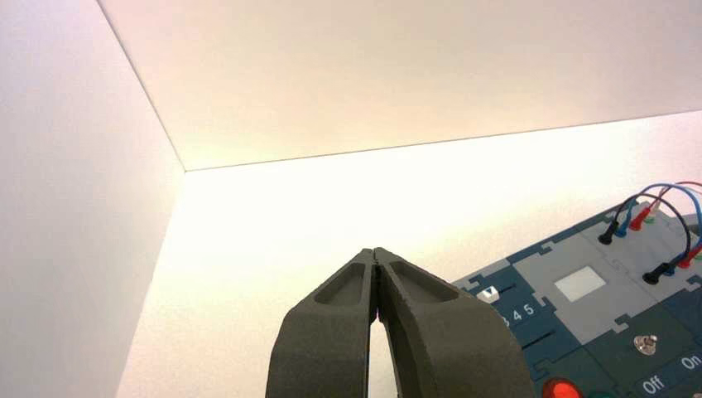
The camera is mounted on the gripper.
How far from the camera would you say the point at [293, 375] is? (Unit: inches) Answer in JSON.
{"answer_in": 3}
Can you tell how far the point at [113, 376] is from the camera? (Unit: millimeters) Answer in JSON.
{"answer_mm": 426}
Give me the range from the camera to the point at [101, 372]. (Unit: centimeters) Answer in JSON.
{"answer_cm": 41}
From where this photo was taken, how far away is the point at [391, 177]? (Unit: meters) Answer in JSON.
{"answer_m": 0.63}
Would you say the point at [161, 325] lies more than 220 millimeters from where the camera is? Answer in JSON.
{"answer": true}
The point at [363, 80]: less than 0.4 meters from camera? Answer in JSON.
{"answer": false}
